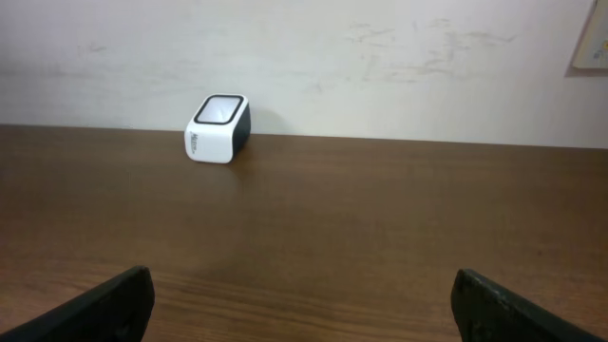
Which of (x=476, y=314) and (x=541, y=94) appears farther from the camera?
(x=541, y=94)

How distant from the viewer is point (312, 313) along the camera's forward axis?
274 mm

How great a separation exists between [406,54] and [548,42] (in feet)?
0.731

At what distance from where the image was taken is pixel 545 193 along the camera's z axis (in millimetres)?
435

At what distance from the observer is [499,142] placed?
0.586 metres

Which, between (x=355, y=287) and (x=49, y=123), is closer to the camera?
(x=355, y=287)

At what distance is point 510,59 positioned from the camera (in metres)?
0.517

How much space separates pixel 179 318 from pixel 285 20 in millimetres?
487

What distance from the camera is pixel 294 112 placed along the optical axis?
624mm

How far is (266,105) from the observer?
2.055ft

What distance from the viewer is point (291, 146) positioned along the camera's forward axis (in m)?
0.594

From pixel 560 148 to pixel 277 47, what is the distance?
553mm

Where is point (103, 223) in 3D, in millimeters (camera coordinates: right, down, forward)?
(-259, 70, 400)

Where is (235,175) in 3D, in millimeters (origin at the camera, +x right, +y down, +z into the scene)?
(-108, 9, 505)

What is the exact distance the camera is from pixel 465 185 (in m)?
0.458

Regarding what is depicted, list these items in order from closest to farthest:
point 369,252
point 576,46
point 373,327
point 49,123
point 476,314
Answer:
point 476,314 < point 373,327 < point 369,252 < point 576,46 < point 49,123

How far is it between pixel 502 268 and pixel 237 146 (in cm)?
42.2
